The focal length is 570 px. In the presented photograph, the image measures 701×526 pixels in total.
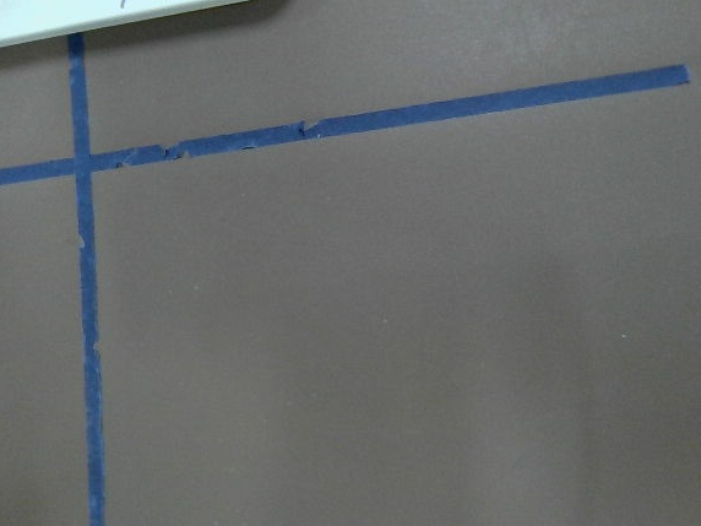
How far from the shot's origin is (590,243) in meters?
0.281

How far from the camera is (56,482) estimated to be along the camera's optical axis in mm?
311

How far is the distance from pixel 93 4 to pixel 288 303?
0.688 ft

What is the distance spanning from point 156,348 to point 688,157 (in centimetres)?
29.1

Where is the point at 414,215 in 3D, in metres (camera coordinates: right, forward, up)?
(0.033, 0.295, 0.025)

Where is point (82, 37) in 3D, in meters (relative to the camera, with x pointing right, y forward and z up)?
(-0.157, 0.333, 0.132)

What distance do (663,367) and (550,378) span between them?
0.173ft

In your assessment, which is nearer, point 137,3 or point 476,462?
point 476,462

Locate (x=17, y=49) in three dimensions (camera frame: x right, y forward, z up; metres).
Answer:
(-0.199, 0.339, 0.128)

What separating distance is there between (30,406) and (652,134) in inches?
14.27

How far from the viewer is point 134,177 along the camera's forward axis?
1.052ft

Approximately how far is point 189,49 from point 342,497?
25.8 cm

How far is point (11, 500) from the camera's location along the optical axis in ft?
1.030

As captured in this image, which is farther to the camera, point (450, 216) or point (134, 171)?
point (134, 171)

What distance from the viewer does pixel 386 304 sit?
0.963ft

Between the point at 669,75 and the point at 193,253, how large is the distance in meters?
0.262

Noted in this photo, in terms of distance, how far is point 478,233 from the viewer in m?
0.290

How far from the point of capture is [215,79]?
318mm

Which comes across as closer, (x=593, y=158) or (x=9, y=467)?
(x=593, y=158)

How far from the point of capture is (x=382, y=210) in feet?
0.978

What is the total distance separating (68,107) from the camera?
13.02 inches
